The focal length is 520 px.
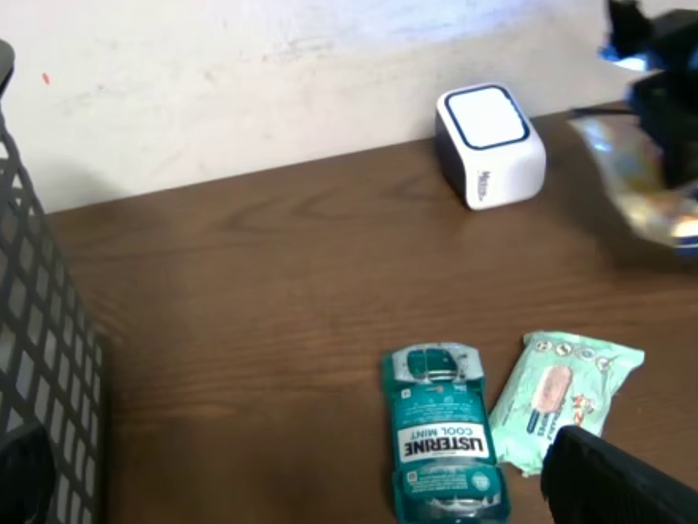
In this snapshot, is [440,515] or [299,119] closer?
[440,515]

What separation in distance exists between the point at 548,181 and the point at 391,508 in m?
0.409

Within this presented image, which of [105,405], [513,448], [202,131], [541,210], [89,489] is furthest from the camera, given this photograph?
[202,131]

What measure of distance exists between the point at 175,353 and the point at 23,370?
8.01 inches

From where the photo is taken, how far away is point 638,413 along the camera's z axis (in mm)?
396

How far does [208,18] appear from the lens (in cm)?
53.8

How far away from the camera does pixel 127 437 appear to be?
0.400 metres

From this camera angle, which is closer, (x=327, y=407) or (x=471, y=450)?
(x=471, y=450)

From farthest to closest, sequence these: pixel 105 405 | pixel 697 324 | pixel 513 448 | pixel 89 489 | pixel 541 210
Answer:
1. pixel 541 210
2. pixel 697 324
3. pixel 105 405
4. pixel 513 448
5. pixel 89 489

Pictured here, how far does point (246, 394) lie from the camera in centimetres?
42.5

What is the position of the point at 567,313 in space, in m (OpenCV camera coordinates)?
(0.187, 0.045, 0.467)

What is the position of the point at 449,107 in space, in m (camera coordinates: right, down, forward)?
(0.107, -0.168, 0.577)

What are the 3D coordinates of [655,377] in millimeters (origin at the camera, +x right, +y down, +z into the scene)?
(234, 89, 418)

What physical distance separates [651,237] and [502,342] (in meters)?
0.137

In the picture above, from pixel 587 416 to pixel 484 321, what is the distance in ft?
0.402

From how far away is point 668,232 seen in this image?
397 millimetres

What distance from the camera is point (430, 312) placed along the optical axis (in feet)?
1.569

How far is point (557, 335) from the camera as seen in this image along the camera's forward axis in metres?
0.417

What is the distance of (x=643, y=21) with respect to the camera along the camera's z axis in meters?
0.396

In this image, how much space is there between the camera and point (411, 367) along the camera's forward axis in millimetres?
395

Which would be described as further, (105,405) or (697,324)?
(697,324)

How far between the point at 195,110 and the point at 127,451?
39.0cm
